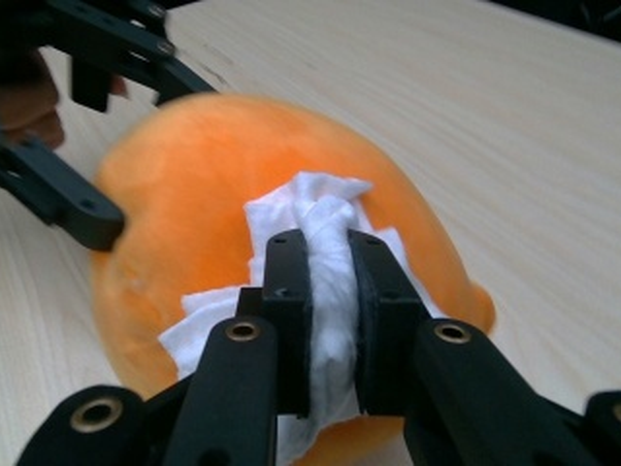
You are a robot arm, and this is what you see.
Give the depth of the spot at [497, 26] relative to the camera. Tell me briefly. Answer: The depth is 46.4 centimetres.
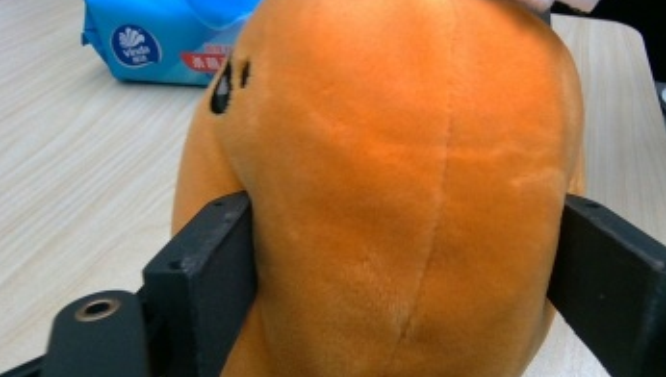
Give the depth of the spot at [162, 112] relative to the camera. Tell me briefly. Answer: The depth is 28.1 centimetres.
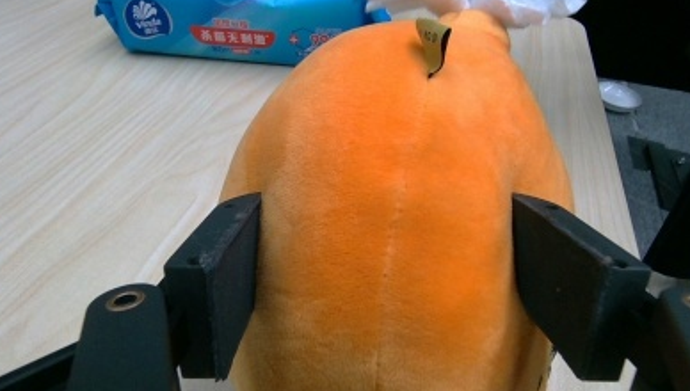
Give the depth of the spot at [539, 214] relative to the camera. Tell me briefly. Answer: The depth is 7.8 centimetres.
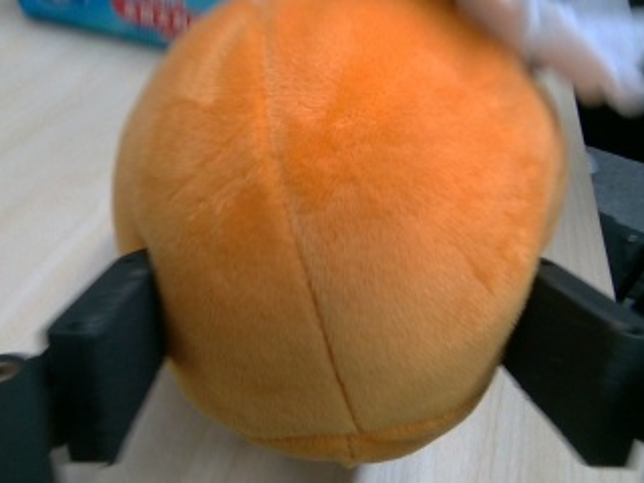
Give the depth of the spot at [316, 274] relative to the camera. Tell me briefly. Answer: The depth is 6.6 centimetres.
